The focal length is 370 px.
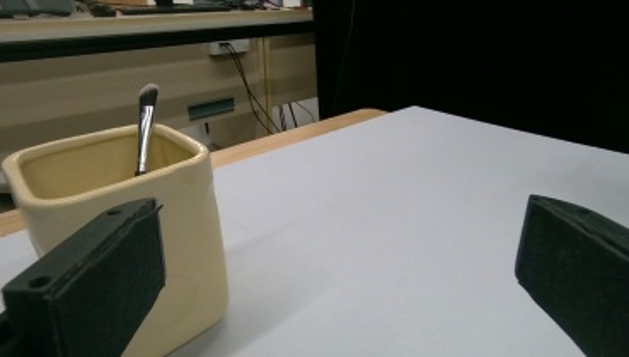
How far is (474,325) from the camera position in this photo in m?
0.224

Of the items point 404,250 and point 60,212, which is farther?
point 404,250

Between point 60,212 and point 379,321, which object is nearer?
point 60,212

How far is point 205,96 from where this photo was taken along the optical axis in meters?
1.538

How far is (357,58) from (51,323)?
156.1cm

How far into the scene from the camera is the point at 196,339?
0.213m

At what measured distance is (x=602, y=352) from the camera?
0.068 m

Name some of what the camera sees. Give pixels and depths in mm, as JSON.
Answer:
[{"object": "brush", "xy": [144, 127], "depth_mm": 213}]

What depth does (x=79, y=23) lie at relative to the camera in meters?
1.132

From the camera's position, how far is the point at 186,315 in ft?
0.649

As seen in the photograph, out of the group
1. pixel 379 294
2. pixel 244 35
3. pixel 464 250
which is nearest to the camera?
pixel 379 294

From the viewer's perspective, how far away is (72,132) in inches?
49.30

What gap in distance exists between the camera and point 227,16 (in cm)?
141.5

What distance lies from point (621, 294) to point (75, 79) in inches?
57.26

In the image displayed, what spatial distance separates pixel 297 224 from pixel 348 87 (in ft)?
4.300

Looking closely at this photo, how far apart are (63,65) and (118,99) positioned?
0.198m

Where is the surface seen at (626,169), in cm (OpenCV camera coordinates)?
(34.8, -0.9, 42.4)

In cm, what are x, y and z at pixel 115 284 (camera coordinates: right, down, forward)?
(-3.7, 2.0, 6.7)
